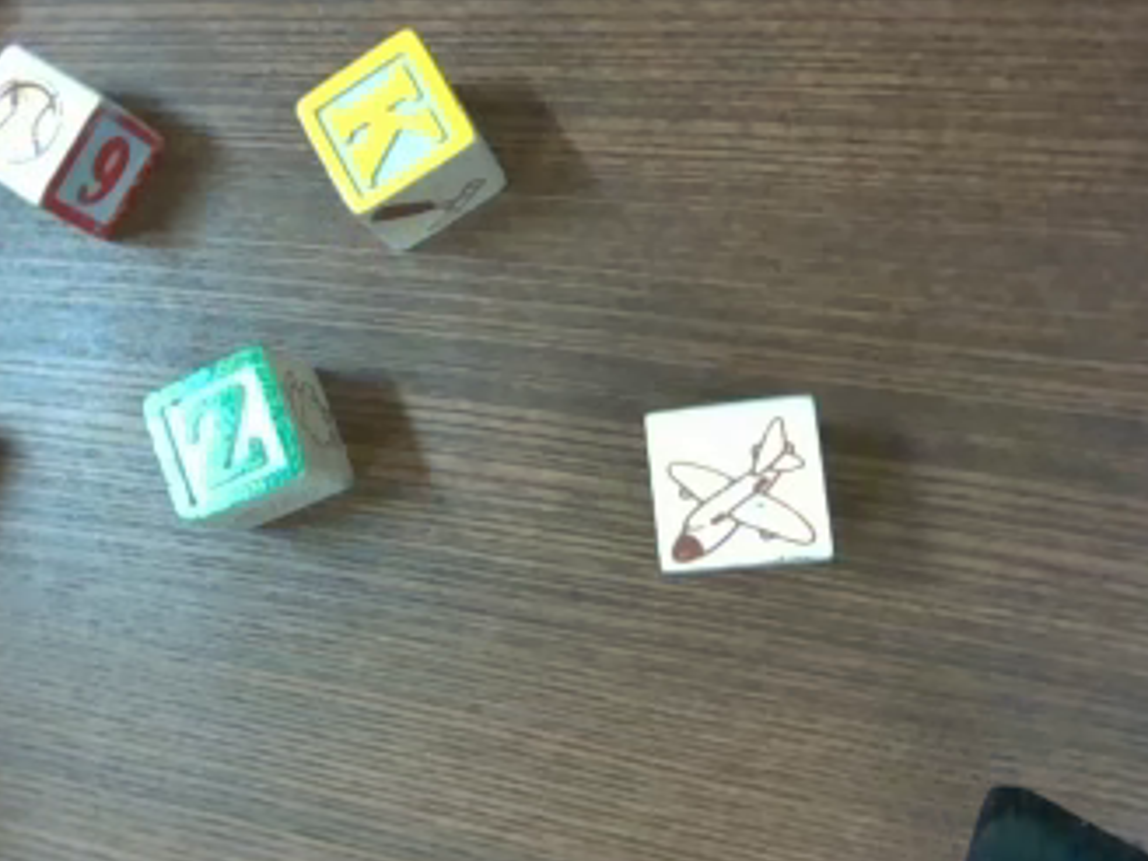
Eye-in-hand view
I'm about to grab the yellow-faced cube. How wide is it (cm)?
about 3.0 cm
